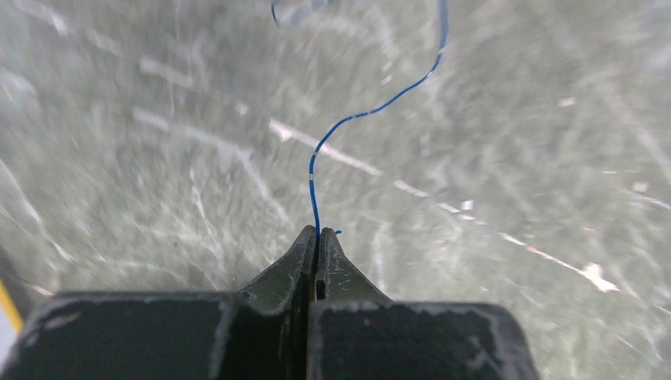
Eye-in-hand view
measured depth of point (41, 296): 0.30 meters
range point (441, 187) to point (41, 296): 0.36 meters
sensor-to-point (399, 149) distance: 0.28 meters
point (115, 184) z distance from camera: 0.29 meters
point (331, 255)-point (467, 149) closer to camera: point (331, 255)
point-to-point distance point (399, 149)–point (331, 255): 0.19 meters
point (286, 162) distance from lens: 0.28 meters
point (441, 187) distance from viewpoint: 0.28 meters
